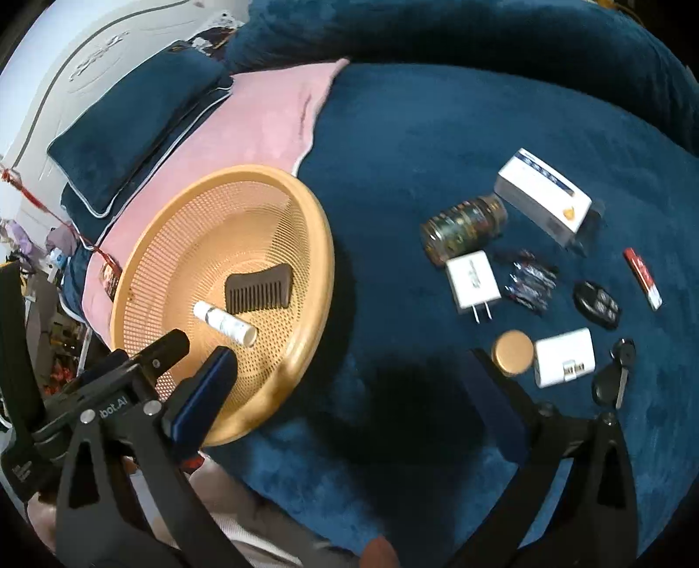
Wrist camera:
* **the white charger @ x=472, y=281 camera depth:** 21.9 cm.
* **width (the dark comb @ x=265, y=289):** 4.4 cm.
